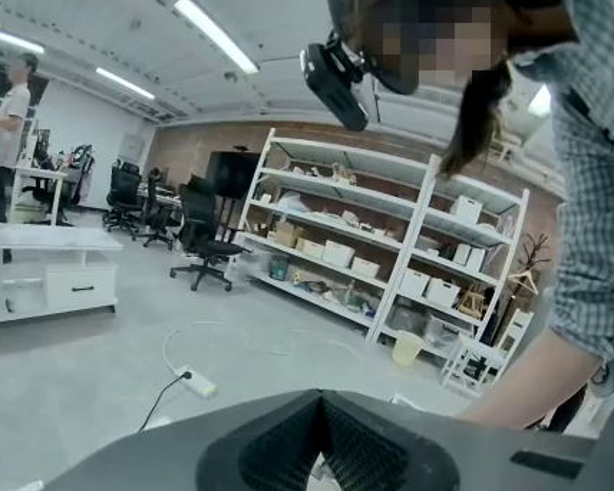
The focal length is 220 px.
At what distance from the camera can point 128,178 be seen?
3134mm

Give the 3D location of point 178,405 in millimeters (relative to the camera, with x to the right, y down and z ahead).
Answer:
(-524, 606, 639)

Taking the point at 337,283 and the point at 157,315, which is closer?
the point at 157,315

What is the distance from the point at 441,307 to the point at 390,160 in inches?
60.75

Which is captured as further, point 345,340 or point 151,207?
point 151,207

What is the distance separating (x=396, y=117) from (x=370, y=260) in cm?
178.5

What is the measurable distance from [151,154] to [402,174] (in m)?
5.670

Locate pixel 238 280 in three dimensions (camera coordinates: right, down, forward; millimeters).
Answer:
(-861, 425, 2640)

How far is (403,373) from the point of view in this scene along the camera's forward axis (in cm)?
146.0

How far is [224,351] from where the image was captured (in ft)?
3.698

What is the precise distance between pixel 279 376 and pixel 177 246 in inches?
118.67

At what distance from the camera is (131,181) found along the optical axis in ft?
10.453

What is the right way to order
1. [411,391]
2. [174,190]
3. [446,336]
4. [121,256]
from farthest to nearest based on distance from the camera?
1. [174,190]
2. [121,256]
3. [446,336]
4. [411,391]

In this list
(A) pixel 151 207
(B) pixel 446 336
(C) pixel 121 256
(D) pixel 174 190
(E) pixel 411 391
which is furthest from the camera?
(D) pixel 174 190

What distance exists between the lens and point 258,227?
285.3 centimetres

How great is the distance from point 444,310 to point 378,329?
0.664m

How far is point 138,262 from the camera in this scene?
6.752ft

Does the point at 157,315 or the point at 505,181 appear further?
the point at 505,181

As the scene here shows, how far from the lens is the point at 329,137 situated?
3.060 meters

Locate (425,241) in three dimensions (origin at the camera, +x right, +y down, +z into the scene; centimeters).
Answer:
(131.6, -7.6, 225.4)

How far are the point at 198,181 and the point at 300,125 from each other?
72.74 inches

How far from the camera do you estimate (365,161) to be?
2.414 metres

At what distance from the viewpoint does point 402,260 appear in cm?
194.0
